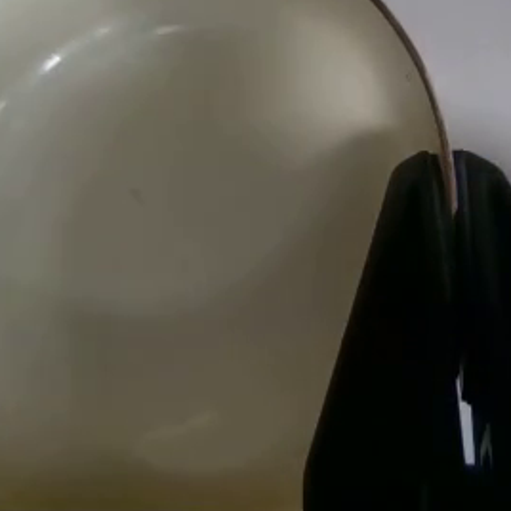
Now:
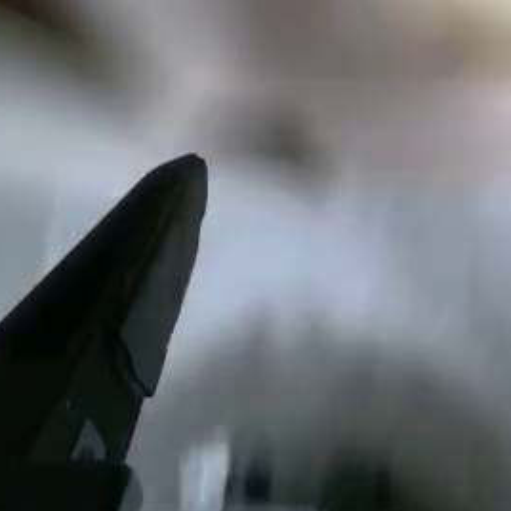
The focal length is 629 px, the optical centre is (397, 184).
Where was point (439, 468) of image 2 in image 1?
out of view
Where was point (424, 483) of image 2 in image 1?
out of view
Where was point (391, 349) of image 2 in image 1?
out of view
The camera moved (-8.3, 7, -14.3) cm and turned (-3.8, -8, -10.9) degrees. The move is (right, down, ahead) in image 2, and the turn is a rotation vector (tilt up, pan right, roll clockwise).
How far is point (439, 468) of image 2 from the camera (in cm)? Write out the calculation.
Same point in image 1: out of view, so can't triangulate
Depth ≈ 68.1 cm
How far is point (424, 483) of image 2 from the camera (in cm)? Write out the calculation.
Same point in image 1: out of view, so can't triangulate
Depth ≈ 68.2 cm
